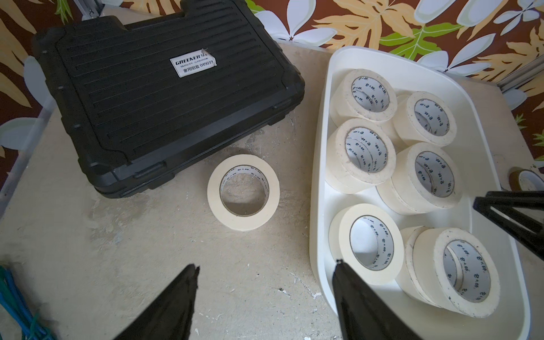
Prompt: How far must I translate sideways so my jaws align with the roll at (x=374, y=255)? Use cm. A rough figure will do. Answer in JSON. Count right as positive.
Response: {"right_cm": 19}

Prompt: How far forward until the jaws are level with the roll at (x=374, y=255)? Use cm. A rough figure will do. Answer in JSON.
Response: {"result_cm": 18}

